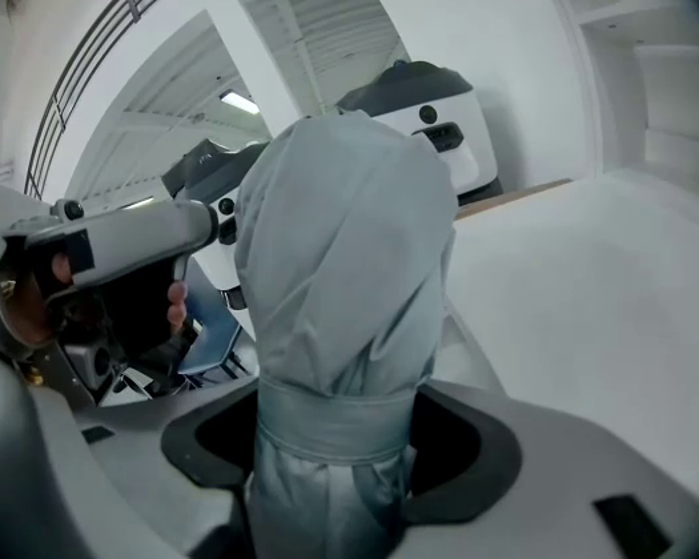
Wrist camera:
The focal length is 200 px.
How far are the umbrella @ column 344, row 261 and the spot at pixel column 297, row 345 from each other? Going straight from the umbrella @ column 344, row 261 to the spot at pixel column 297, row 345 covers 3.2 centimetres.
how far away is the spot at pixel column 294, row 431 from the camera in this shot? In camera coordinates, the spot at pixel column 294, row 431 has a depth of 6.6 centimetres.
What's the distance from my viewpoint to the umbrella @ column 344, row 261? The z-distance from the camera to the umbrella @ column 344, row 261 is 6.4 centimetres.
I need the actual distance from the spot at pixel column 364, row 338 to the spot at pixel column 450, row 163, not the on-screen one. In the real scene, the spot at pixel column 364, row 338 and the spot at pixel column 450, row 163 are separated by 64.7 centimetres, point to point.
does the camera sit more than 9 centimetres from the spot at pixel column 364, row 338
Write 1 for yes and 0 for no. 0
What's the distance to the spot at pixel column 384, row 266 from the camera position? As far as I can tell, the spot at pixel column 384, row 266 is 6.5 centimetres from the camera.
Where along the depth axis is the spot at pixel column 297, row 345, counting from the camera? Measured from the camera, the spot at pixel column 297, row 345 is 6.5 centimetres away.
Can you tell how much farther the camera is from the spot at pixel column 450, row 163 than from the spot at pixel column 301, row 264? Behind the spot at pixel column 301, row 264, at a greater camera distance, sits the spot at pixel column 450, row 163, by 44.5 centimetres.
